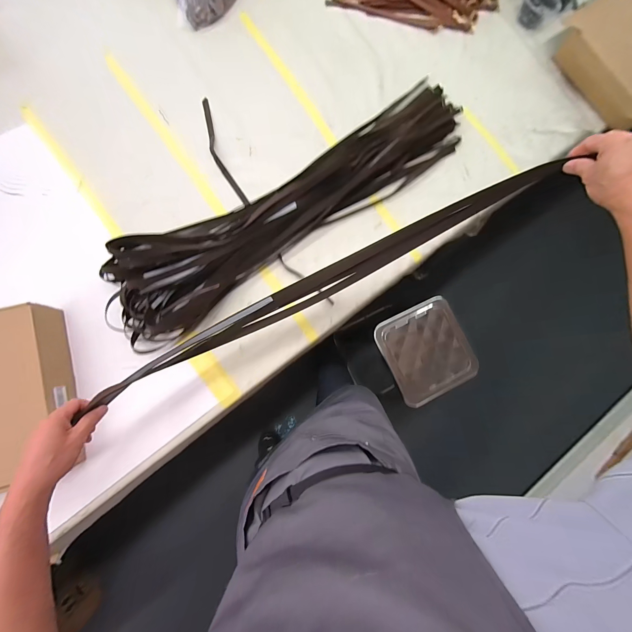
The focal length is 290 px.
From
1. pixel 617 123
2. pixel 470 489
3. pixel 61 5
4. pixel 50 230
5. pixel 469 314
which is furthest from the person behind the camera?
pixel 469 314

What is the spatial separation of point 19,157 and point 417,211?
937mm

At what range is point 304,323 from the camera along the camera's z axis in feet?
2.241

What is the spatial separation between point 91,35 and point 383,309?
1370mm

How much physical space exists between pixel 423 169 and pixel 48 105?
0.921 meters

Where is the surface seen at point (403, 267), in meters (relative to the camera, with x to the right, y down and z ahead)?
(0.223, -0.123, 0.741)

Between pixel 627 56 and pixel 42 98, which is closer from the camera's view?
pixel 42 98

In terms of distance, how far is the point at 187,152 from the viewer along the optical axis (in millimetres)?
703

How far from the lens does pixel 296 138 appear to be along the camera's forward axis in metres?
0.737

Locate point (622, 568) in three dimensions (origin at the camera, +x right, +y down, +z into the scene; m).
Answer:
(0.183, 0.151, 0.174)

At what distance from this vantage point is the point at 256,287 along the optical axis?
68.9 cm

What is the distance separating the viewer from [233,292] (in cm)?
68.0

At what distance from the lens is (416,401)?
3.083ft

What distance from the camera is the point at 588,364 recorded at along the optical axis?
41.40 inches

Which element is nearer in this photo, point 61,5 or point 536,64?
point 61,5

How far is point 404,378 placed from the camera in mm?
928

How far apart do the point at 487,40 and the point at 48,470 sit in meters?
1.379

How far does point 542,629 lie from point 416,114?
3.089ft

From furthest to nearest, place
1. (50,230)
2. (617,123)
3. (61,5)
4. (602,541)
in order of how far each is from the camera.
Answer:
1. (617,123)
2. (61,5)
3. (50,230)
4. (602,541)

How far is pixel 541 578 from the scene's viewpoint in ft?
0.606

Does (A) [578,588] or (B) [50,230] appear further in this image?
(B) [50,230]

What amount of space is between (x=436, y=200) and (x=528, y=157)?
1.138 feet

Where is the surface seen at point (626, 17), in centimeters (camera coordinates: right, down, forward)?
(95.7, -92.1, 89.6)
